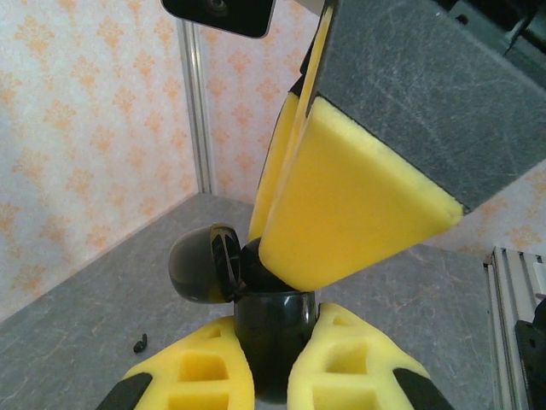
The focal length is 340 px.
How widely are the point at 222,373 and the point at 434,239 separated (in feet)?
2.559

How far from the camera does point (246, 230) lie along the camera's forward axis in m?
0.768

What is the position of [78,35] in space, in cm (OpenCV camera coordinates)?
(-33.0, -29.5, 57.5)

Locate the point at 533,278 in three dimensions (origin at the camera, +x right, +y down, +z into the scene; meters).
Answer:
(0.485, 0.132, 0.608)

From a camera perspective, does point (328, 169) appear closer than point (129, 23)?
Yes

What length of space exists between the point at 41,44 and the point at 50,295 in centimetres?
42.1

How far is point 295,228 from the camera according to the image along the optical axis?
0.236 ft

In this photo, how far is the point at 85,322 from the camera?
0.537 metres

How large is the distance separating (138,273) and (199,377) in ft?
2.036

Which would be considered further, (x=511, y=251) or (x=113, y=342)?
(x=511, y=251)

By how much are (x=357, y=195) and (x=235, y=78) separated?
0.799 m

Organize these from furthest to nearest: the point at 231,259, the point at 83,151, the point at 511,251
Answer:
the point at 511,251
the point at 83,151
the point at 231,259

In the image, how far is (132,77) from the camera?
692 mm

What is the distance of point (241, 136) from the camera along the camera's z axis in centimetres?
86.2

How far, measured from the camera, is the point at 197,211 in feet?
2.792

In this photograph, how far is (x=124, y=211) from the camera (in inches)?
29.39

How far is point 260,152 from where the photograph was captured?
0.858 meters

